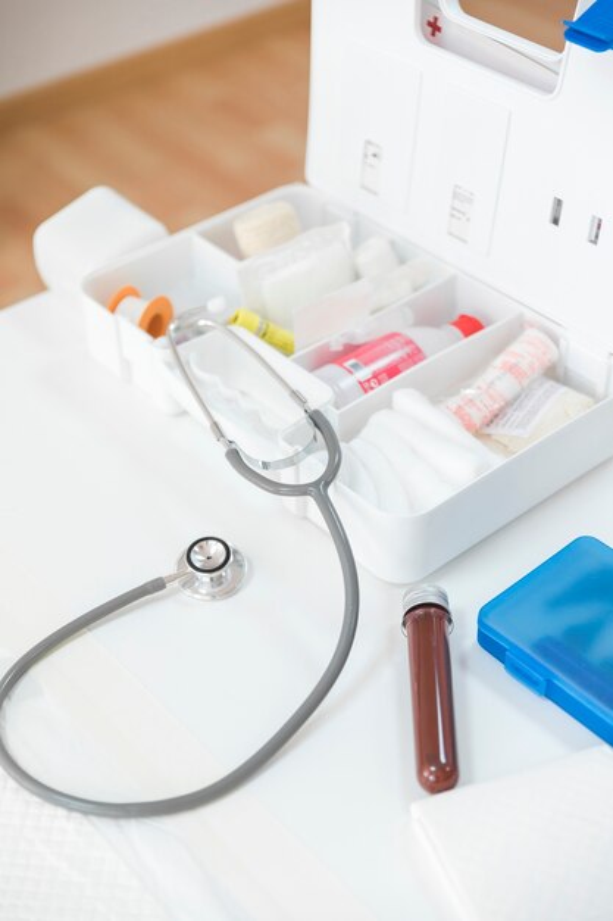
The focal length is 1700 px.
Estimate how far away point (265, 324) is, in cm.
127.4
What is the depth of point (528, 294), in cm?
126.2
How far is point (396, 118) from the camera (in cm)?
130.9
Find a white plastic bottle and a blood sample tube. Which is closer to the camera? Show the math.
White plastic bottle: at (390, 356), depth: about 123.8 cm
Blood sample tube: at (431, 686), depth: about 103.5 cm
Comparison: 103.5 < 123.8
Closer: blood sample tube
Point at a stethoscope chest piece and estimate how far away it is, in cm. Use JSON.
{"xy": [210, 570], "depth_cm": 111.4}
